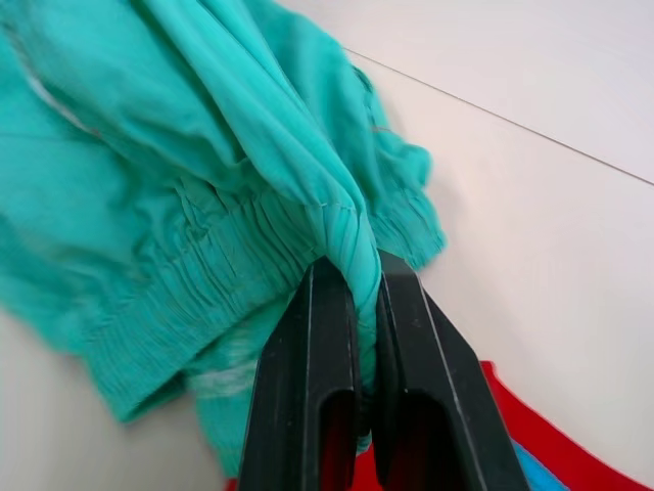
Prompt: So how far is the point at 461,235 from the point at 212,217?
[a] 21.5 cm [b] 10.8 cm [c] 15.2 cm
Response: [b]

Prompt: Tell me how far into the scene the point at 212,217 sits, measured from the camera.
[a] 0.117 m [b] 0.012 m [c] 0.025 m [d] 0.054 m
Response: [a]

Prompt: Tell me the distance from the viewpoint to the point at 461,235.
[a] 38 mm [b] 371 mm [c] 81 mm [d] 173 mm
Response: [d]

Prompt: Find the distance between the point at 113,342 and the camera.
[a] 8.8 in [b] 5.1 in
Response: [b]

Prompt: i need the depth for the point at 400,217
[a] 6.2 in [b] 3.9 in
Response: [a]

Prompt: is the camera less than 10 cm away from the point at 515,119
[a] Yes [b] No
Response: [b]

